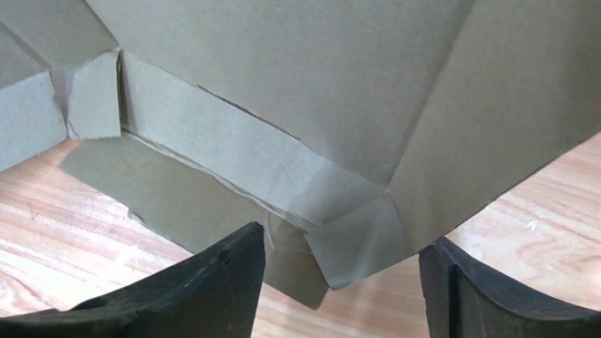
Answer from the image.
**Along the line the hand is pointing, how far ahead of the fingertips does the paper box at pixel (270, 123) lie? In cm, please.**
4.1 cm

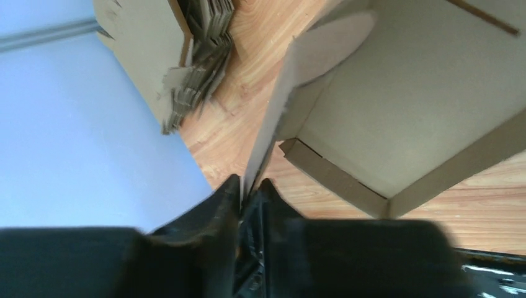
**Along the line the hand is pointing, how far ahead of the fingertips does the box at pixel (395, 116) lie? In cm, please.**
9.9 cm

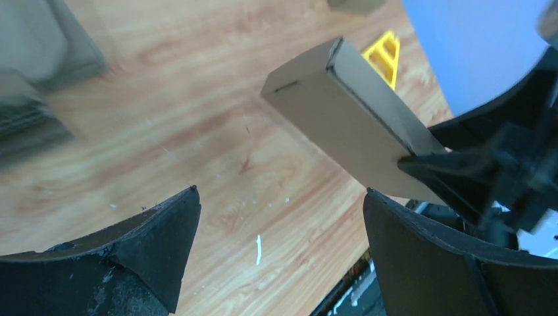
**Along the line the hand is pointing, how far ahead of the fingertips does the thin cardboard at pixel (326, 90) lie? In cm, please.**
10.1 cm

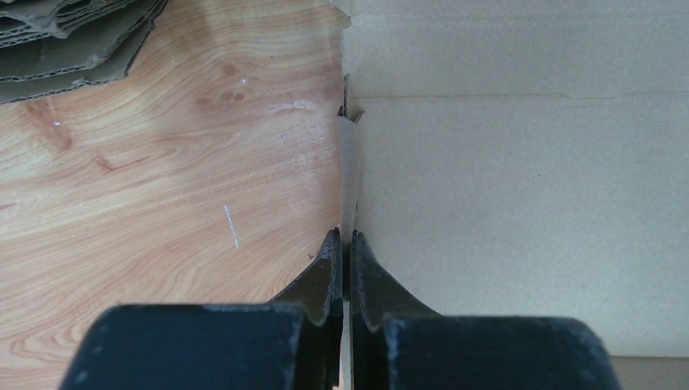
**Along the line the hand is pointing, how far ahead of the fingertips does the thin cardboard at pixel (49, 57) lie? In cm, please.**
1.1 cm

